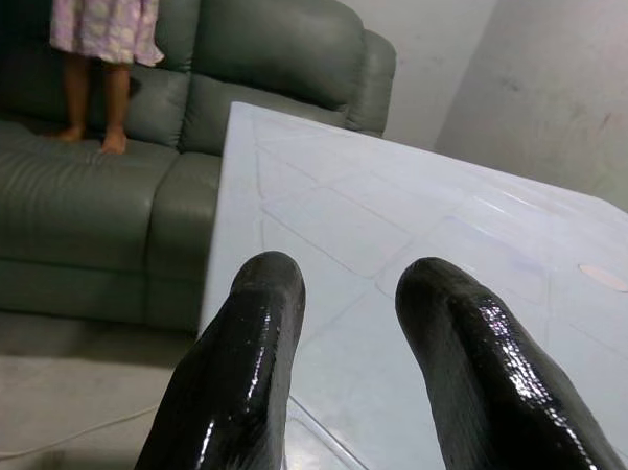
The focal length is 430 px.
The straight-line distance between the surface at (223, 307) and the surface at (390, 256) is 10.6 inches.
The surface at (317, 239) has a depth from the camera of 12.8 inches.
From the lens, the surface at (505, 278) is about 14.4 inches away.
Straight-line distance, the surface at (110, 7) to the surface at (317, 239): 41.8 inches.
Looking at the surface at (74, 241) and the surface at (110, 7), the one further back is the surface at (110, 7).
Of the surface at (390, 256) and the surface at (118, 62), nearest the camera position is the surface at (390, 256).
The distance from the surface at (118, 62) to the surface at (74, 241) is 20.3 inches.
